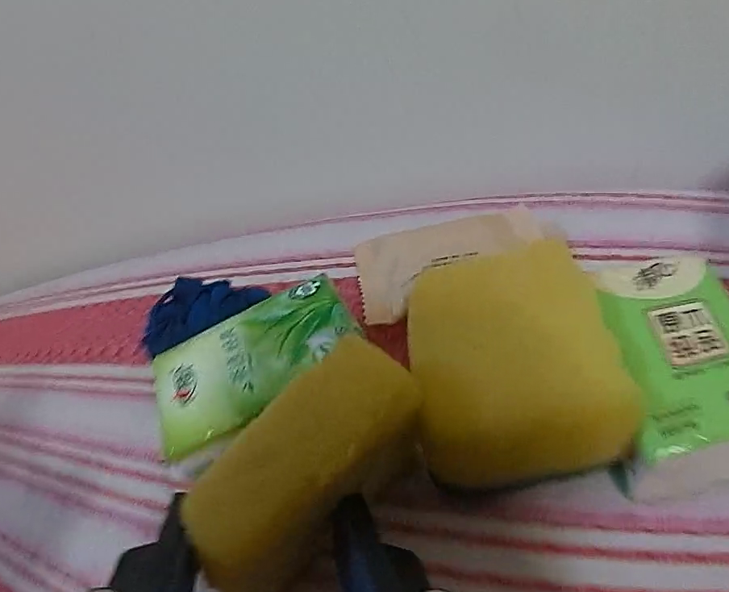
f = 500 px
* **pixel (196, 92) range from camera:** 0.270 m.
* **viewer distance to pixel (135, 4):** 0.229 m.
* **pixel (572, 566) distance from viewpoint:** 0.115 m.
* **3D distance between pixel (196, 92) and pixel (229, 277):** 0.116 m.
* **Euclidean pixel (656, 522)–pixel (572, 566):** 0.030 m.
* **pixel (656, 522) compared to pixel (229, 277), nearer:** Pixel (656, 522).
* **estimated depth of pixel (474, 386):** 0.132 m.
* **camera range to pixel (475, 109):** 0.249 m.
